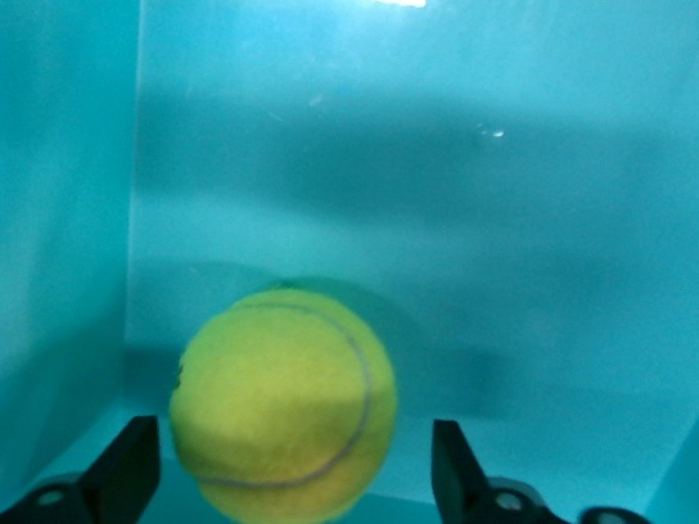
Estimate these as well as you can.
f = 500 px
**Who's closer to the camera, the spot at pixel 39,321 or the spot at pixel 509,204?**
Looking at the spot at pixel 39,321 and the spot at pixel 509,204, what sits nearer the lens is the spot at pixel 39,321.

**Between the spot at pixel 39,321 and the spot at pixel 663,27, how far is it? (in inches)**
A straight line from the spot at pixel 663,27 to the spot at pixel 39,321 would be 7.6 inches long.

**How much distance separates the camera from the spot at pixel 198,46? (in inches)**
The spot at pixel 198,46 has a depth from the camera of 5.7 inches.

**Tell me how far into the scene the spot at pixel 267,21 sits, measured from the camera. (in inches)**
In camera coordinates, the spot at pixel 267,21 has a depth of 5.6 inches.

**The spot at pixel 685,87 — depth? (in inches)**
The distance from the camera to the spot at pixel 685,87 is 5.9 inches.

